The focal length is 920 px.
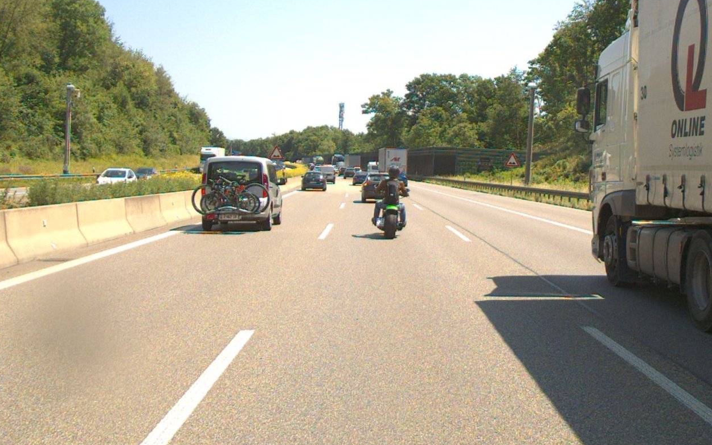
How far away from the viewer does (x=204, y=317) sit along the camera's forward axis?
976 cm

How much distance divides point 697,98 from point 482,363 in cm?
393

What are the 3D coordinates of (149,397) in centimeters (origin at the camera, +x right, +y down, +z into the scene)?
(-139, 112, 635)

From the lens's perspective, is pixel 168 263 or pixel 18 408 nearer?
pixel 18 408

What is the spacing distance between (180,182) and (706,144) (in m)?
24.4

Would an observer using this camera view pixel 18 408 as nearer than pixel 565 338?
Yes

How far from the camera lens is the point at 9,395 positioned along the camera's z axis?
645 centimetres

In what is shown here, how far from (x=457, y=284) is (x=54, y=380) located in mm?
6934

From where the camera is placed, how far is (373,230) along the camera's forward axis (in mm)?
24457

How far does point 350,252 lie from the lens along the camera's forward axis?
690 inches

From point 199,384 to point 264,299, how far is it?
4.43 meters

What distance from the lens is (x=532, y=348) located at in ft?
26.5

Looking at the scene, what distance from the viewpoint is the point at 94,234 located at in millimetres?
18954

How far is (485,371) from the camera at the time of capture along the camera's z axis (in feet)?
23.7

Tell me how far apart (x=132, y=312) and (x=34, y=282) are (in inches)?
130

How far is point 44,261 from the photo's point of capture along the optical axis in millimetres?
15569

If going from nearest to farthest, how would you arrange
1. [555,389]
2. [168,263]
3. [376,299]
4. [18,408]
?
[18,408] < [555,389] < [376,299] < [168,263]

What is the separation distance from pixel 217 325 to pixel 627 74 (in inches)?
257

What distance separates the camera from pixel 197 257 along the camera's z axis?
16.6 metres

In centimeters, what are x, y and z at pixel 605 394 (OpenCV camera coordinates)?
(177, 116, 650)

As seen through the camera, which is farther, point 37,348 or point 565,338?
point 565,338

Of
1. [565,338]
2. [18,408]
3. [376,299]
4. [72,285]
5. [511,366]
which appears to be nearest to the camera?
[18,408]

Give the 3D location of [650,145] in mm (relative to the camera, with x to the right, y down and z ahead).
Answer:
(3661, -908, 11234)
